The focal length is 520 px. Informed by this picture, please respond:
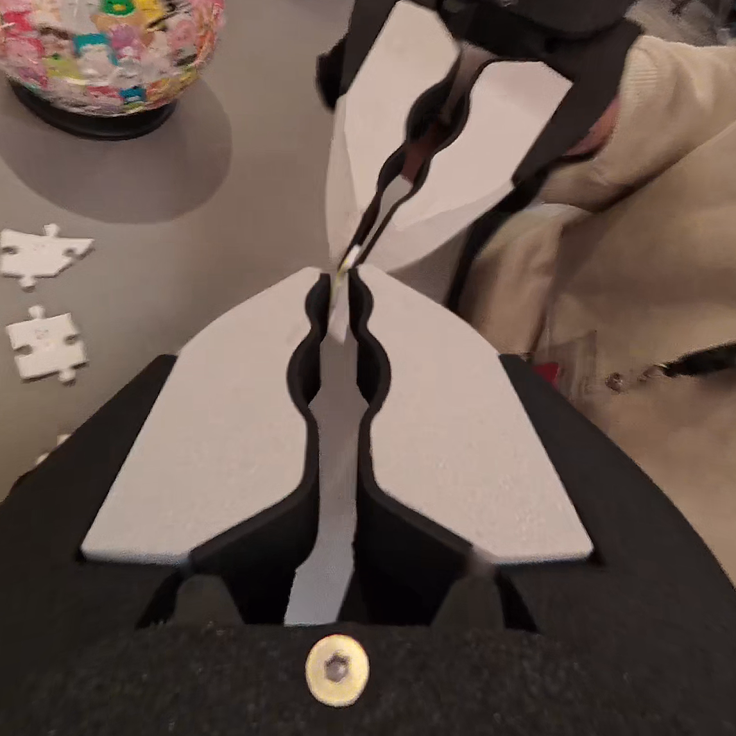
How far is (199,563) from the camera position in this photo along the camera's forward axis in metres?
0.065

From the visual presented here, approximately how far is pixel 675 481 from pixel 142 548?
266mm

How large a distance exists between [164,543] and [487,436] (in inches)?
1.87

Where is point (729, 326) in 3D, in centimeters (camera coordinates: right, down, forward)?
(18.0, -2.2, 26.6)

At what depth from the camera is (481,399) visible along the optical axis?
87 millimetres

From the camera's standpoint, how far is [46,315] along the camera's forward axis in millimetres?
243

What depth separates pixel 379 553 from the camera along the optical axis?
78 millimetres

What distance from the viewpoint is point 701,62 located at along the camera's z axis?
30.0cm

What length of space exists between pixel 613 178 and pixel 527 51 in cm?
19.3

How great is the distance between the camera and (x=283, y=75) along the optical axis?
34.5 cm

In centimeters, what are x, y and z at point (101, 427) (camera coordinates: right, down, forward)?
(-4.2, 0.9, 8.0)

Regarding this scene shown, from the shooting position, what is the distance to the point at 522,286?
388 mm

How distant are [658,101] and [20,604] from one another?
357mm

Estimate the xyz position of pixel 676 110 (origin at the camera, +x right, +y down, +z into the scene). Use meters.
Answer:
(0.181, -0.153, 0.298)

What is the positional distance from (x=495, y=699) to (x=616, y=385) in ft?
0.955

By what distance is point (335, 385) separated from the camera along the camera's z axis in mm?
296

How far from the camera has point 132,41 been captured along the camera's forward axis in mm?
204
